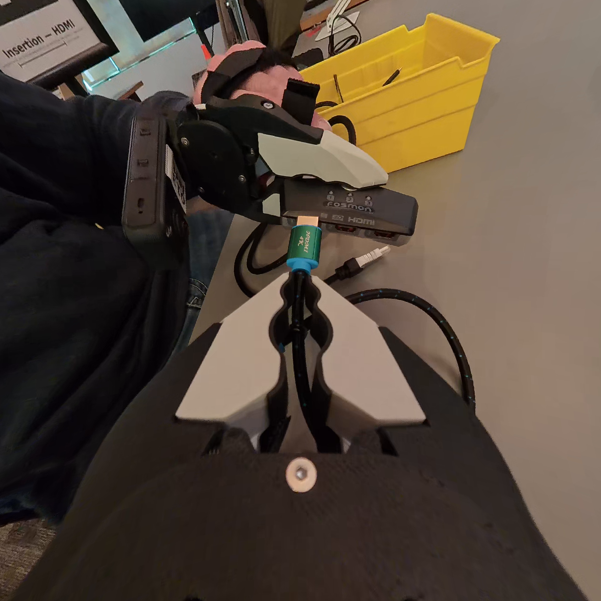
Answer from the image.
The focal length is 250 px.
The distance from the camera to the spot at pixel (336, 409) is 6.9 cm.
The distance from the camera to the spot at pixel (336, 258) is 29.0 cm.
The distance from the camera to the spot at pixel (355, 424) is 6.6 cm.
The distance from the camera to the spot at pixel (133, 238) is 14.3 cm.
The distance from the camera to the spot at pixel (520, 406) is 16.1 cm.
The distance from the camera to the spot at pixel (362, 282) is 25.8 cm.
